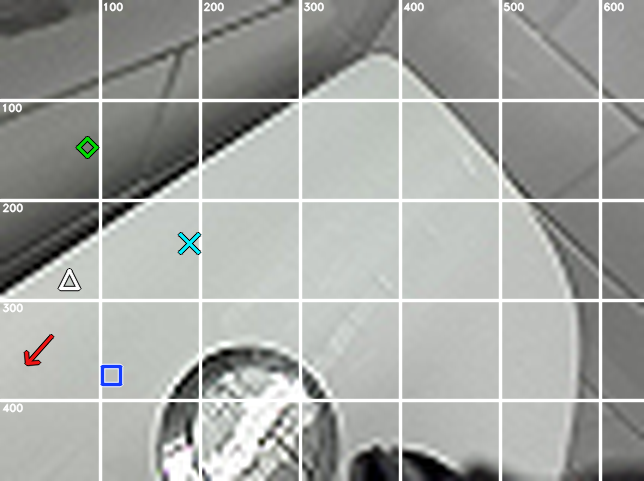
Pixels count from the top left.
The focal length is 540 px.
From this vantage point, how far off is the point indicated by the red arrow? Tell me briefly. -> 21.7 centimetres or so.
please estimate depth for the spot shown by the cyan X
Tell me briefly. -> Depth: 28.1 centimetres.
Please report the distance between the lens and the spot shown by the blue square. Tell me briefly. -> That's 23.1 centimetres.
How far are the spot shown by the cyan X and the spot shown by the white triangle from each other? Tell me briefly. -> About 6.3 centimetres apart.
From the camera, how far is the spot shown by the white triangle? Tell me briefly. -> The spot shown by the white triangle sits about 24.2 centimetres away.
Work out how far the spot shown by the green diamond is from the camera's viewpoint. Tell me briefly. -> Depth: 25.2 centimetres.
